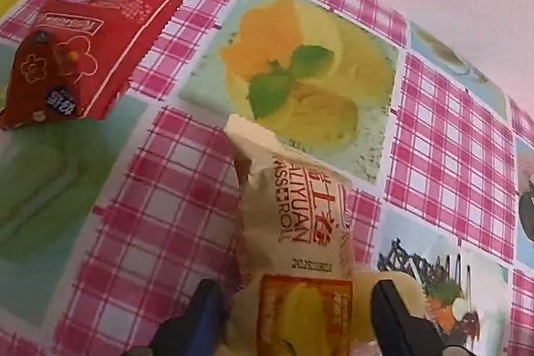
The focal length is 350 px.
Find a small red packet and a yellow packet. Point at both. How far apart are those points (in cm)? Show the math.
Small red packet: at (79, 57), depth ~ 9.4 cm
Yellow packet: at (287, 330), depth ~ 10.3 cm
Gap in the image plane ~ 11.0 cm
Depth gap = 10.3 - 9.4 = 0.9 cm
Straight-line distance = sqrt(gap in the image plane**2 + depth gap**2) = sqrt(11.0**2 + 0.9**2) = 11.0 cm
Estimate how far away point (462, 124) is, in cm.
23.1
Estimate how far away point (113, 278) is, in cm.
12.1
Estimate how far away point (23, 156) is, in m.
0.119
